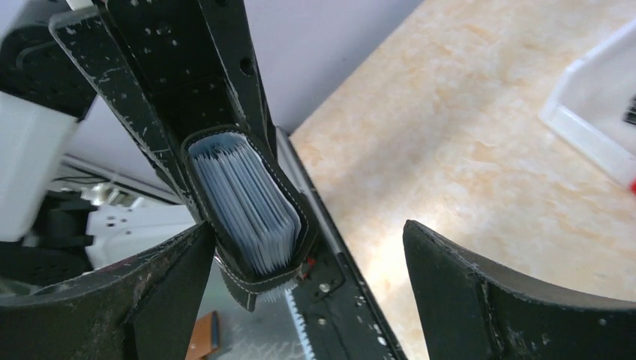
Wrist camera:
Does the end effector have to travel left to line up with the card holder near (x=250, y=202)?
yes
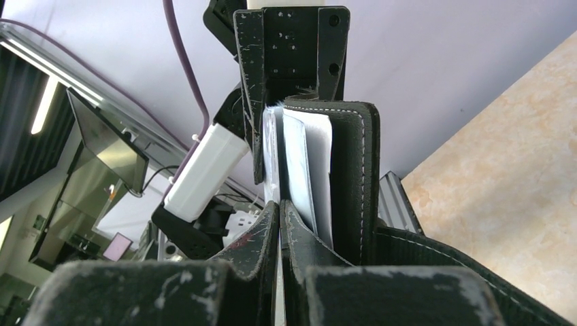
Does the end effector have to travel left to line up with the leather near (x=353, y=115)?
no
